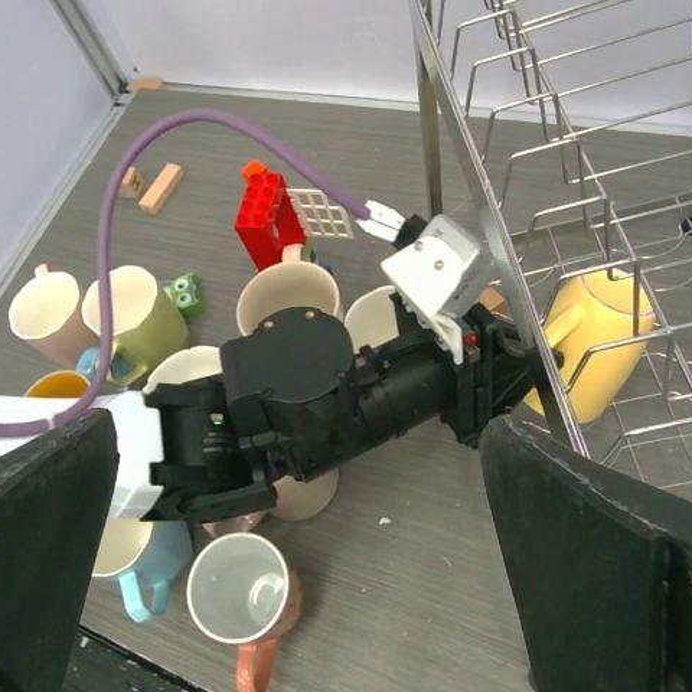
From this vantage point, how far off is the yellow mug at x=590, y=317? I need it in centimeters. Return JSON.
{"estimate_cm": 42.7}
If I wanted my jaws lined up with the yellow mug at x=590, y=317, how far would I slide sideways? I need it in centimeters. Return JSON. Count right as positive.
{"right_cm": 19.6}
